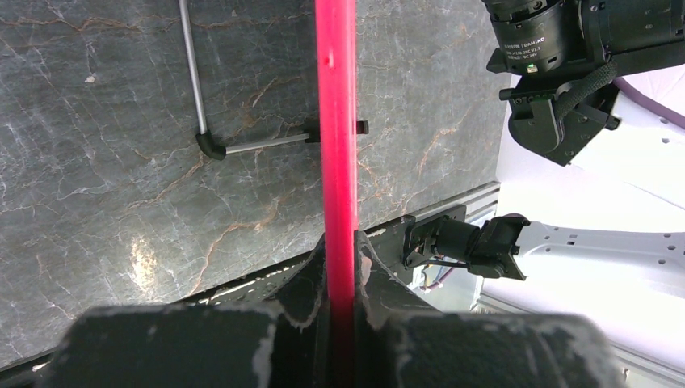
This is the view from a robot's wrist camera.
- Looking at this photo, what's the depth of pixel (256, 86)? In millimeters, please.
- Pixel (256, 86) sits about 277 millimeters away.
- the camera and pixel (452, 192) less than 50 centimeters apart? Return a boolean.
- False
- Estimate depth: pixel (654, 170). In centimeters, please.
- Roughly 28 centimeters from the viewpoint.
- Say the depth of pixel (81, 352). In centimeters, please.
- 3 centimeters or so.
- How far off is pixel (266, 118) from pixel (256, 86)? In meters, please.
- Approximately 0.03 meters.
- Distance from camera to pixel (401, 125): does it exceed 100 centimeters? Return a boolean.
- False
